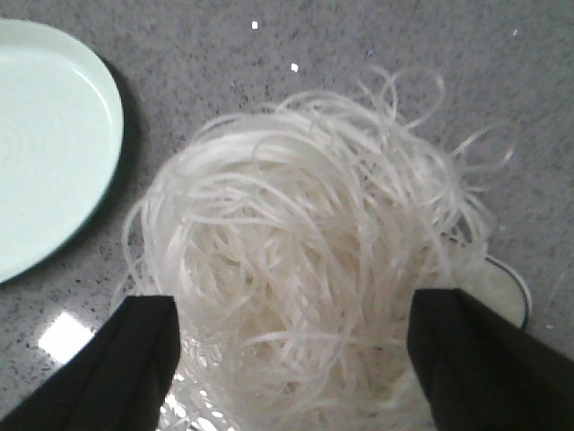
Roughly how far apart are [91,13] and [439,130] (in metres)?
0.255

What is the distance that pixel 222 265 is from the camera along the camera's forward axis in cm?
16.9

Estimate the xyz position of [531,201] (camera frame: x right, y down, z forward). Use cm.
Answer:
(15.2, -0.2, 27.3)

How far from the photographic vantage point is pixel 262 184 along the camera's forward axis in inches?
6.33

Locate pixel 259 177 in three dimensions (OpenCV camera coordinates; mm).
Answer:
(-9, -10, 166)

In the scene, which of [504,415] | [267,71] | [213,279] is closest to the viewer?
[504,415]

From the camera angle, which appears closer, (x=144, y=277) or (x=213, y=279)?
(x=213, y=279)

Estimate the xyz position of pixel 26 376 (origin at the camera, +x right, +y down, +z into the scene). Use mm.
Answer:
(-137, 91, 237)

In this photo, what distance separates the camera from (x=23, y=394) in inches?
9.20

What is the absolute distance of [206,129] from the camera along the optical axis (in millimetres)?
284

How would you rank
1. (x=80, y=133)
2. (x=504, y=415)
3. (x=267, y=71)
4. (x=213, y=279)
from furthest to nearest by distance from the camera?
(x=267, y=71)
(x=80, y=133)
(x=213, y=279)
(x=504, y=415)

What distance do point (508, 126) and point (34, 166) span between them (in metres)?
0.302

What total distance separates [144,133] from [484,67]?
23.3 cm

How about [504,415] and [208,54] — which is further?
[208,54]

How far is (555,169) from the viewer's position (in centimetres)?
28.1

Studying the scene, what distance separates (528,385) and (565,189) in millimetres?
252

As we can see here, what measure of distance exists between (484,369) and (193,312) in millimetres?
122

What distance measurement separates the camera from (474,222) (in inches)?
10.47

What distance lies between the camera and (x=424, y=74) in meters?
0.304

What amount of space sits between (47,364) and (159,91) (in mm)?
176

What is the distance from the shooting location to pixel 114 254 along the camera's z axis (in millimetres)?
258

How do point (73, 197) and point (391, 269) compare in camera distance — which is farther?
point (73, 197)

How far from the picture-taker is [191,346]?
18.7 centimetres
